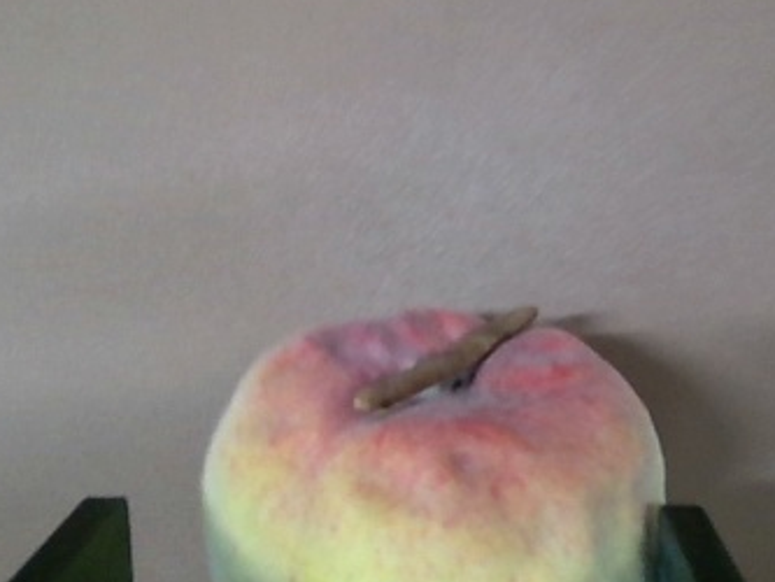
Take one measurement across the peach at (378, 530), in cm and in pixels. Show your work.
Actual size ~ 7.2 cm
Endpoints: (205, 530), (648, 530)
Size in pixels = 648 - 205 = 443 px
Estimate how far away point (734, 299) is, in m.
0.185
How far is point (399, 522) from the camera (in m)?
0.134
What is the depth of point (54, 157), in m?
0.250
